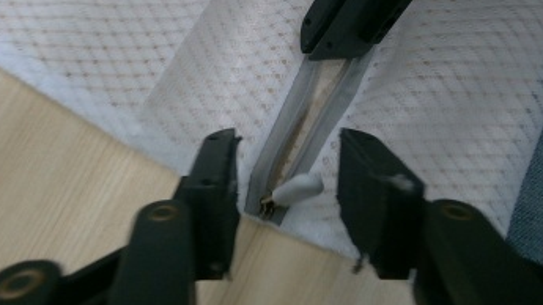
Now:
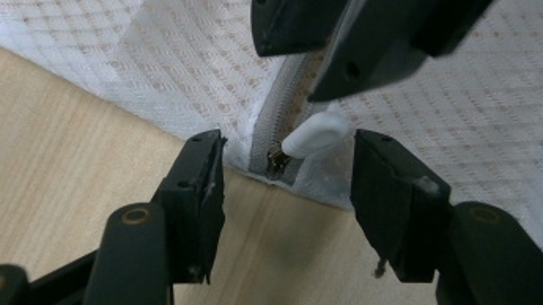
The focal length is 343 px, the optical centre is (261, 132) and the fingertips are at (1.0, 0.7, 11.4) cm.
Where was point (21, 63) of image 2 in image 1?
[61, 110]
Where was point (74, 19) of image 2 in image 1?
[108, 78]
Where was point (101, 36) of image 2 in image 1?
[130, 96]
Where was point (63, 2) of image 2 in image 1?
[100, 62]
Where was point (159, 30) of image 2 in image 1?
[177, 92]
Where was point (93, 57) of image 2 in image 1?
[123, 113]
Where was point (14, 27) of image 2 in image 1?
[59, 80]
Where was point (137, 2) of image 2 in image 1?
[161, 68]
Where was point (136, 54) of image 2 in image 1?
[157, 112]
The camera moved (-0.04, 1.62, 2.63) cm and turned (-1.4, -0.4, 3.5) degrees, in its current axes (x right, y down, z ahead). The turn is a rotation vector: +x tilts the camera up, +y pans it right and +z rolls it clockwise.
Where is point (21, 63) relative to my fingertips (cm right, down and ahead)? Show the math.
Match in image 1: (61, 110)
Lens distortion: small
Corrected for the turn = (61, 110) rotated by (1.4, 0.4, -3.5) degrees = (63, 114)
Disparity in y = 114 - 63 = 51 px
Pixels from centre = 114 - 132 = -18 px
Depth = (focal length * move down - pixels from centre * move ahead) / disparity = (343 * 1.62 - (-18) * 2.63) / 51 = (555.66 - (-47.34)) / 51 = 603 / 51 = 11.8 cm
Right of the camera = (x - centre x) * depth / focal length = (21 - 261) * 11.8 / 343 = -8.3 cm
Down from the camera = (y - centre y) * depth / focal length = (63 - 132) * 11.8 / 343 = -2.4 cm
Offset = (right, down, depth) - fingertips = (-8.3, -2.4, 11.8) - (1.0, 0.7, 11.4) = (-9.3, -3.1, 0.4) cm
If I closed now, would that point be between the fingertips? no
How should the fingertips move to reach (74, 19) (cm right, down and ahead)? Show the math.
Match in image 1: (108, 78)
Lens distortion: small
Corrected for the turn = (108, 78) rotated by (1.4, 0.4, -3.5) degrees = (107, 79)
Disparity in y = 79 - 19 = 60 px
Pixels from centre = 79 - 132 = -53 px
Depth = (focal length * move down - pixels from centre * move ahead) / disparity = (343 * 1.62 - (-53) * 2.63) / 60 = (555.66 - (-139.39)) / 60 = 695.05 / 60 = 11.6 cm
Right of the camera = (x - centre x) * depth / focal length = (74 - 261) * 11.6 / 343 = -6.3 cm
Down from the camera = (y - centre y) * depth / focal length = (19 - 132) * 11.6 / 343 = -3.8 cm
Offset = (right, down, depth) - fingertips = (-6.3, -3.8, 11.6) - (1.0, 0.7, 11.4) = (-7.3, -4.5, 0.2) cm
If I closed now, would that point be between the fingertips? no
